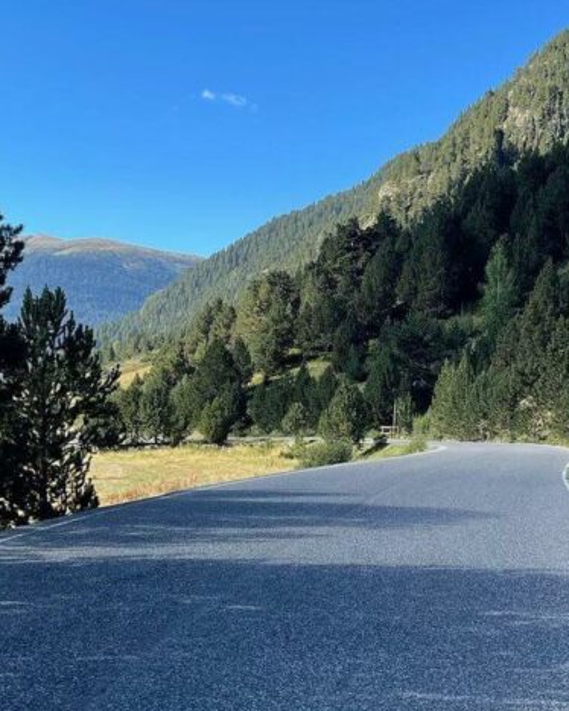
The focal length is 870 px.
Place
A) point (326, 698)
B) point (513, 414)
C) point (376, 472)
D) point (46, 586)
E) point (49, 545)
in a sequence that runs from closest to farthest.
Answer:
point (326, 698), point (46, 586), point (49, 545), point (376, 472), point (513, 414)

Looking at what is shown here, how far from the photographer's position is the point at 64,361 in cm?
2121

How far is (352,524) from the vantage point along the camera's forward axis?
14428mm

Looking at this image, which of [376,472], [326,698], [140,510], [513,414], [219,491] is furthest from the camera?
[513,414]

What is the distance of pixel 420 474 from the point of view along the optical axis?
27246 mm

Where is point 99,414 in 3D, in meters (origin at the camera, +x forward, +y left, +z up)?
(21.85, 4.37, -1.38)

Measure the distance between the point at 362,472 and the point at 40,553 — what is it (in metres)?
18.7

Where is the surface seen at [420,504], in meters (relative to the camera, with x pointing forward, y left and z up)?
(17.60, -2.77, -2.97)

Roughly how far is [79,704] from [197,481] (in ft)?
107

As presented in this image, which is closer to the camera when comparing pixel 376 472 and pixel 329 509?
pixel 329 509

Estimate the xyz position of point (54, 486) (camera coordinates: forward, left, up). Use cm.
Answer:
(2063, 509, -289)

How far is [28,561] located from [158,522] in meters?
4.15

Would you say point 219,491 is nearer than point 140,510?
No

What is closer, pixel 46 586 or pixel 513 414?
pixel 46 586

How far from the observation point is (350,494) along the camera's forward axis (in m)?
20.2

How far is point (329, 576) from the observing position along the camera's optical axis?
384 inches

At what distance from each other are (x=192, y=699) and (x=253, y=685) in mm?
441

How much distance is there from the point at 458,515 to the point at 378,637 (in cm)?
908

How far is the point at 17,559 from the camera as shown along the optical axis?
10649 mm

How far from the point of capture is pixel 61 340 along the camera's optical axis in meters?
21.5

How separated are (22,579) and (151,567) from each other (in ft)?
4.69

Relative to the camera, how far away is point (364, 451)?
68.4 meters

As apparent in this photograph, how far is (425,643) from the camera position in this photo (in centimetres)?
681
